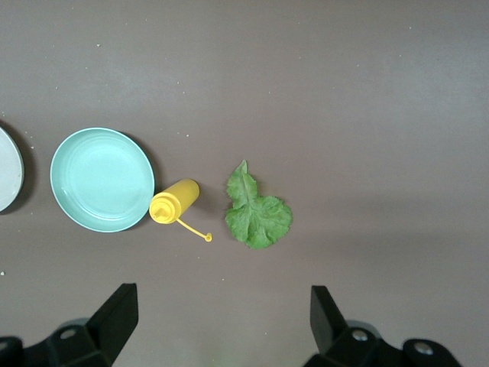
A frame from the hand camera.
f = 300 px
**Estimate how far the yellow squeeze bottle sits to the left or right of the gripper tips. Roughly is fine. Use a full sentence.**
The horizontal offset in the image from the tool tip to the yellow squeeze bottle is 96 mm to the left.

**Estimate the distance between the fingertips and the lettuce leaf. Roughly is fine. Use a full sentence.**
The lettuce leaf is located 401 mm from the end effector's fingertips.

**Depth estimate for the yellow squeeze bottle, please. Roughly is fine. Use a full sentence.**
The picture puts the yellow squeeze bottle at a depth of 419 mm.

